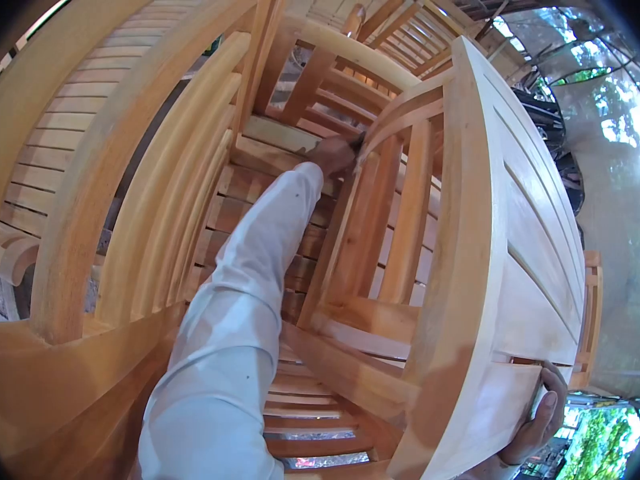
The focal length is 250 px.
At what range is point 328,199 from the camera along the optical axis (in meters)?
0.619

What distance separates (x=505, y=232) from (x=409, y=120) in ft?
0.851

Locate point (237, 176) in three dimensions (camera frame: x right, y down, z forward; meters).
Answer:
(-0.188, -0.146, 0.529)

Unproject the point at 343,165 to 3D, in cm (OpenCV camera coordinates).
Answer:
(4.5, -14.6, 46.5)

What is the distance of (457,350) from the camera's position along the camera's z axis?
0.123m

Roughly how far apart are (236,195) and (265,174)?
0.087 meters

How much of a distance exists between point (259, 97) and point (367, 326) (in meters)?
0.537

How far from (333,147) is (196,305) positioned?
37.9 cm

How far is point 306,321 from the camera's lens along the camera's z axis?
0.408 metres

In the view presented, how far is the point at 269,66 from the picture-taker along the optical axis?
42.8 centimetres

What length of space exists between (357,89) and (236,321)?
52.7cm

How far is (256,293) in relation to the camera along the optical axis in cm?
23.9

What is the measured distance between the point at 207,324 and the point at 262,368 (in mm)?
67

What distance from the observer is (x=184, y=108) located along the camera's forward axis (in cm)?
15.8

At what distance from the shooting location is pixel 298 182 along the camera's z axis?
1.201 feet

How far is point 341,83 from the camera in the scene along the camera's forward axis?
0.475 m

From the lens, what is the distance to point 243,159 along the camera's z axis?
1.749 feet

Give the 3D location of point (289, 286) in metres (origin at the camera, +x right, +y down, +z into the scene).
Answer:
(-0.070, 0.107, 0.553)
